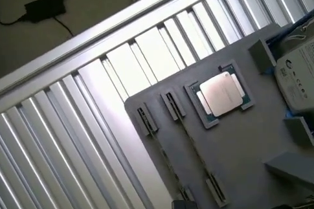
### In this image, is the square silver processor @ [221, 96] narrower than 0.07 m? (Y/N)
Y

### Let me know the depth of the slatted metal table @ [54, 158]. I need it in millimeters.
about 316 mm

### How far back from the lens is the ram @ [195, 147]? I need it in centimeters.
about 30.2 cm

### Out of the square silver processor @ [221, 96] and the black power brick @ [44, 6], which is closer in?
the square silver processor

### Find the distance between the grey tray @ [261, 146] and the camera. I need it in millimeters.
about 303 mm

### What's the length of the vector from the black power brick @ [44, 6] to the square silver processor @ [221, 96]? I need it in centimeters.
about 117.4 cm

